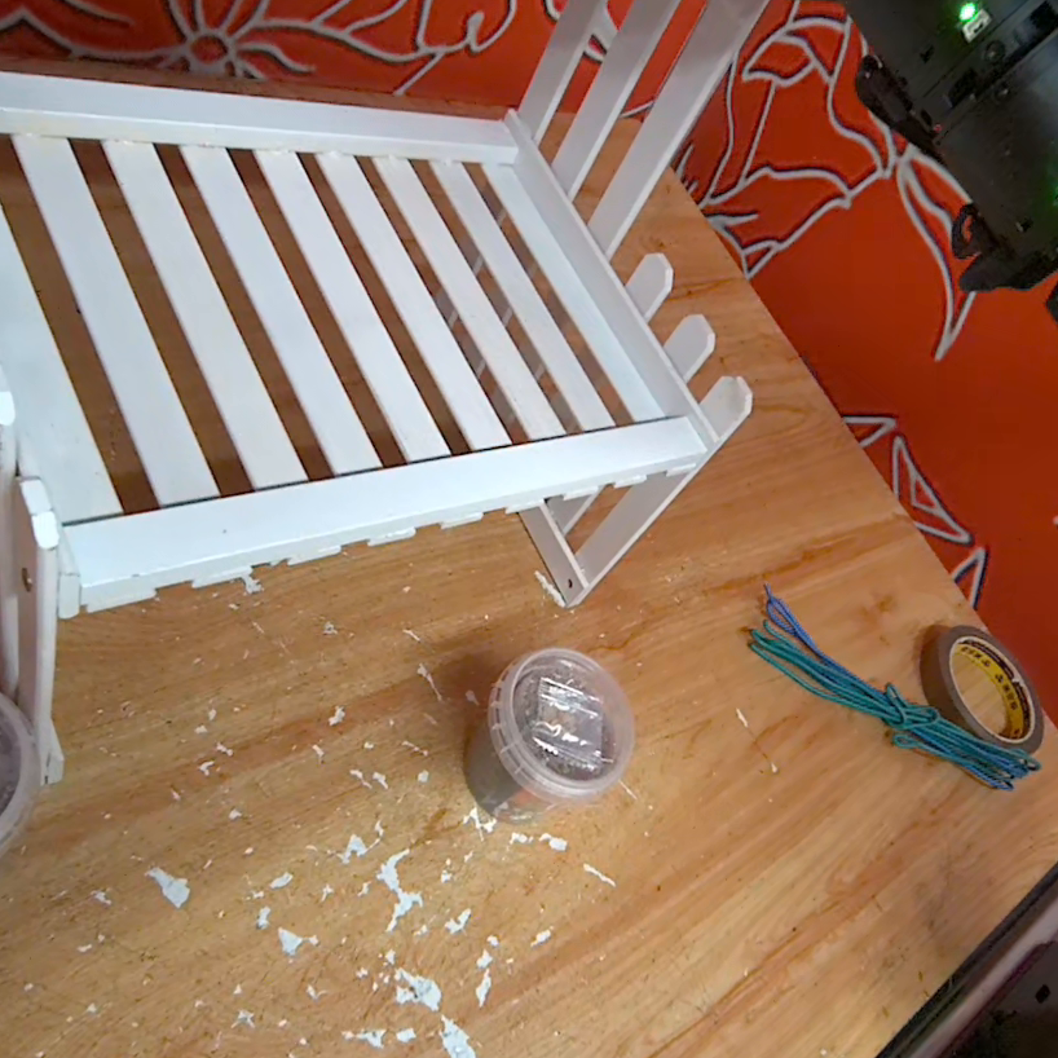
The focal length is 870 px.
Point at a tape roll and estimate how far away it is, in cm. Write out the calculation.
Position in the image: (957, 648)
Edge pixels: (931, 641), (1038, 748)
Apparent size = √((1038 − 931)² + (748 − 641)²) = 151 px
True size ≈ 10.4 cm
Depth = focal length × true size ÷ apparent size = 870 × 10.4 ÷ 151 = 59.9 cm
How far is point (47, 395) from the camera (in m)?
0.283
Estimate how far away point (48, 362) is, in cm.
28.9
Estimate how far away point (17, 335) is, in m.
0.288
